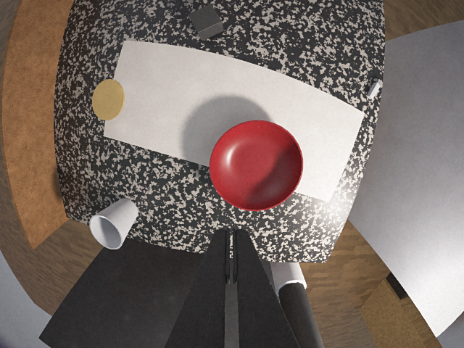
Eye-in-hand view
- Please give the three-axis offset from the jaws to the cube. Spell it out.
- Left by four centimetres, up by twenty-one centimetres, forward by twenty-four centimetres.
- What is the projected distance from the fingertips to the coaster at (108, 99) along the approach direction? Spell it out.
- Twenty-nine centimetres.
- To center the gripper on the cup, go left or right?
- Left.
